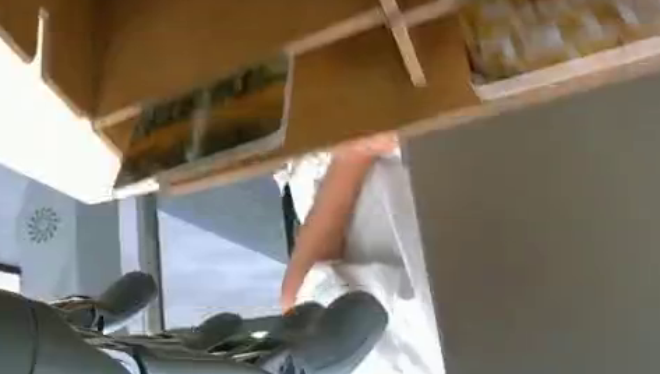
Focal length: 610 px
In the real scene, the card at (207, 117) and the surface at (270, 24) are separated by 3.3 cm, point to point.
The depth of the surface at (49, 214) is 144.0 cm.
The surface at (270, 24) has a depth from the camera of 17.4 cm.
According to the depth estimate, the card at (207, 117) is 16.7 cm from the camera.
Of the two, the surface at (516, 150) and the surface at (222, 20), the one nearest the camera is the surface at (222, 20).
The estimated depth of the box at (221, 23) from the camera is 18.1 cm.
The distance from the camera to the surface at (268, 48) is 17.2 cm.
